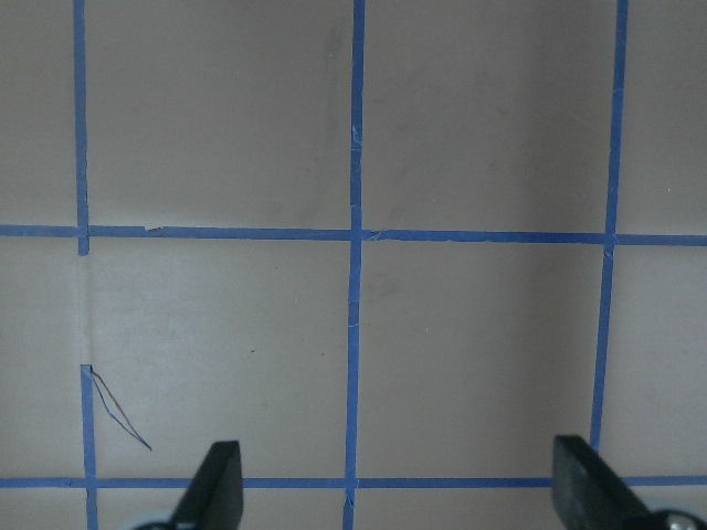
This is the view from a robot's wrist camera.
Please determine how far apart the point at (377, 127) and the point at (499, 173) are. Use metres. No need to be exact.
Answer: approx 0.12 metres
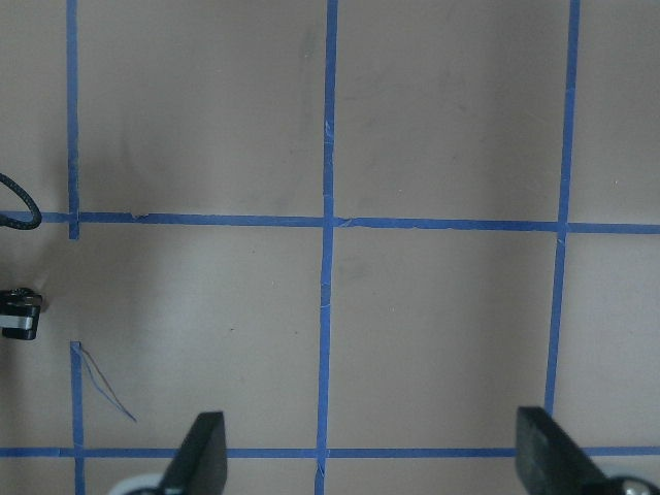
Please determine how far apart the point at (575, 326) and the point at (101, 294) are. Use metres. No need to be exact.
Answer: approx 0.48 metres
